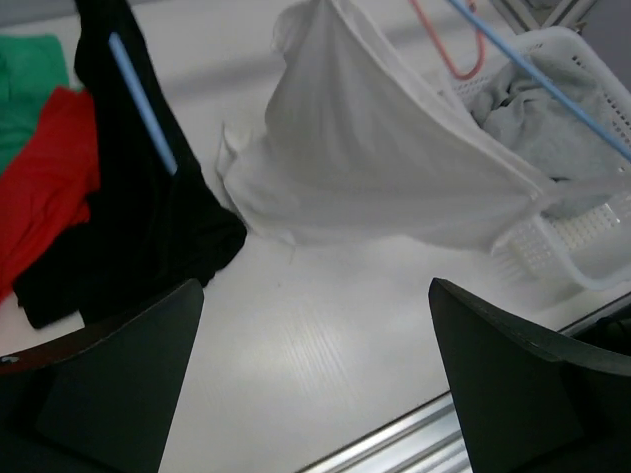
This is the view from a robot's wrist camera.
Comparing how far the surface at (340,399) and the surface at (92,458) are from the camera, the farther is the surface at (340,399).
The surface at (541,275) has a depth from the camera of 0.523 m.
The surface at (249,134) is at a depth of 0.565 m.
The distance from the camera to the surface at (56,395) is 0.069 m.
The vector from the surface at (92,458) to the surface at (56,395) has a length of 0.021 m.
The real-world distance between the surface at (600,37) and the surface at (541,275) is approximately 0.491 m.
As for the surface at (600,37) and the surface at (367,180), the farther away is the surface at (600,37).
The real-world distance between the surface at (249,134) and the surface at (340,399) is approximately 0.376 m.
